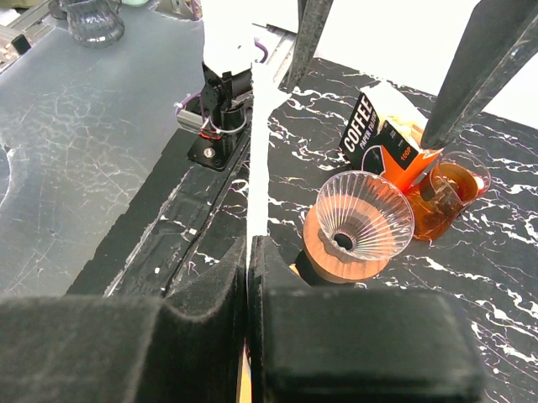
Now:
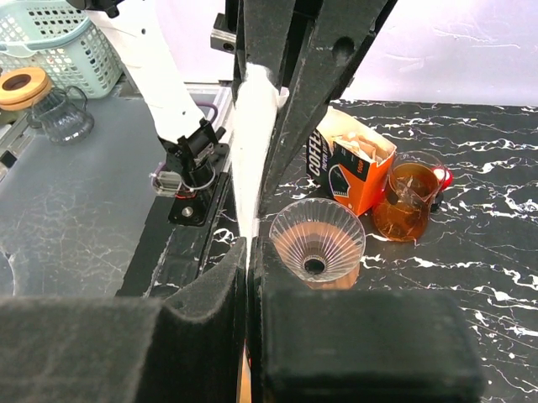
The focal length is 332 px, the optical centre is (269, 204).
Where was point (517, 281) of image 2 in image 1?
[517, 304]
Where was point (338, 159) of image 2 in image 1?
[382, 140]
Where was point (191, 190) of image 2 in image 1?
[217, 131]
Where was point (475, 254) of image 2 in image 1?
[484, 269]
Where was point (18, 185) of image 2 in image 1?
[28, 76]
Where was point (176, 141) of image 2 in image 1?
[220, 74]
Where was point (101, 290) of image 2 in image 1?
[103, 210]
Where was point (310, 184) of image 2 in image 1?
[340, 158]
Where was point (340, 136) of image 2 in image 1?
[391, 117]
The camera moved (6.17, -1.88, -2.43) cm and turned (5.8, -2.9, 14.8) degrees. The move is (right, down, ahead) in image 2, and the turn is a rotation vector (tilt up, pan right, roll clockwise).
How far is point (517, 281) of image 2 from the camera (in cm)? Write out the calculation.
In image 1: (517, 304)
Lens distortion: small
Corrected for the turn = (517, 304) rotated by (-5.8, 2.9, -14.8) degrees = (575, 272)
Shift in x = 575 - 517 = 58 px
Pixels from centre = 575 - 269 = 306 px
Depth = (focal length * move right - pixels from centre * move ahead) / shift = (332 * 6.17 - 306 * (-2.43)) / 58 = (2048.44 - (-743.58)) / 58 = 2792.02 / 58 = 48.1 cm
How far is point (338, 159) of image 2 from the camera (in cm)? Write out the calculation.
In image 1: (382, 140)
Lens distortion: small
Corrected for the turn = (382, 140) rotated by (-5.8, 2.9, -14.8) degrees = (383, 144)
Shift in x = 383 - 338 = 45 px
Pixels from centre = 383 - 269 = 114 px
Depth = (focal length * move right - pixels from centre * move ahead) / shift = (332 * 6.17 - 114 * (-2.43)) / 45 = (2048.44 - (-277.02)) / 45 = 2325.46 / 45 = 51.7 cm
